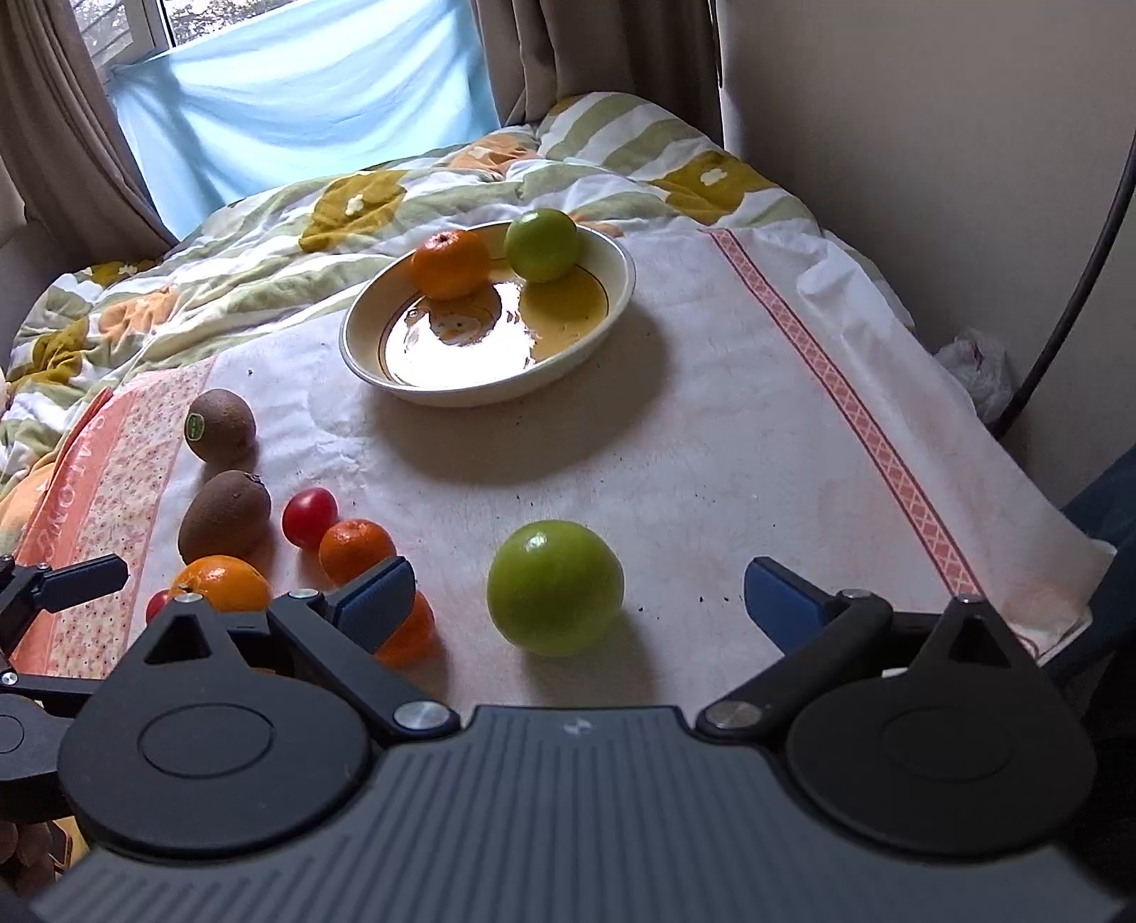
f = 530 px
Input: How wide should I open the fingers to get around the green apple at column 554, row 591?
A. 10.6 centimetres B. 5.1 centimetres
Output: B. 5.1 centimetres
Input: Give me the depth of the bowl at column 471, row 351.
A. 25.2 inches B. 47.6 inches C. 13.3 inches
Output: C. 13.3 inches
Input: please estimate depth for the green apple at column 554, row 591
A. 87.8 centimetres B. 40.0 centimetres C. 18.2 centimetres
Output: C. 18.2 centimetres
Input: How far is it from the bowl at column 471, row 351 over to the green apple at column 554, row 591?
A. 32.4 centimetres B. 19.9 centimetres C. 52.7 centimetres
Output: B. 19.9 centimetres
